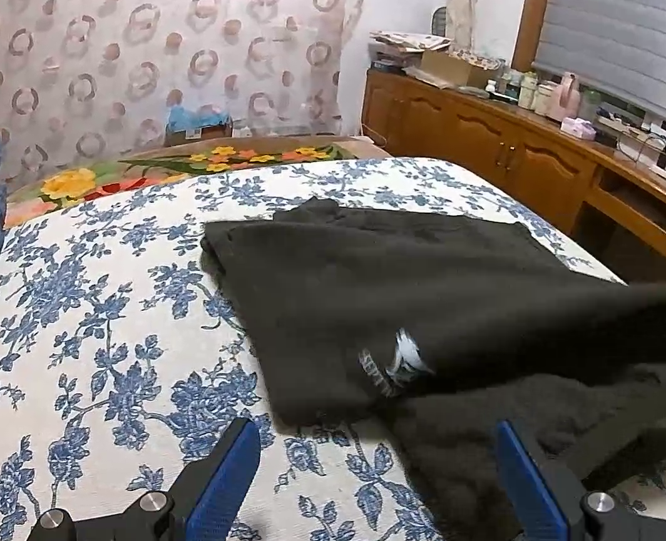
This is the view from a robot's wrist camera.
Prompt: Please give distance of the bed seen at 74,346 from the white logo seen at 402,361. Report lengths in cm. A rough figure will do. Digits only.
Response: 17

Prompt: Let me know whether the white logo seen at 402,361 is farther from the camera than 7 centimetres. Return a boolean.
Response: True

Prompt: What's the distance to the bed seen at 74,346 from the camera position in cm? A rough figure will do. Digits only.
Response: 18

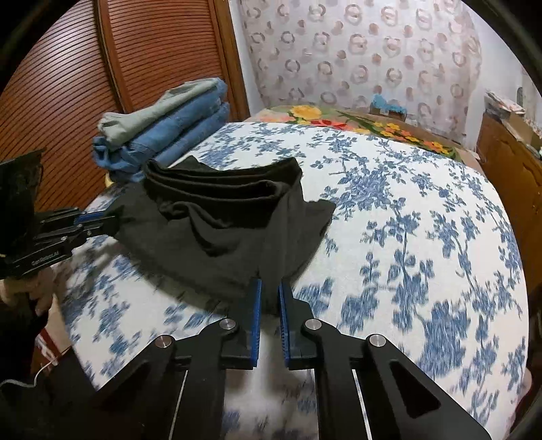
Prompt: Please give distance of the spot at 200,221 from the spot at 286,115. Report lengths in cm. A rough figure will do. Digits only.
Response: 116

Prompt: Let me know whether the spot at 286,115 is farther from the camera than 200 centimetres. Return a boolean.
Response: False

Prompt: What's the distance to the spot at 174,238 from the camera position in cm? A rough figure will do. Digits only.
Response: 17

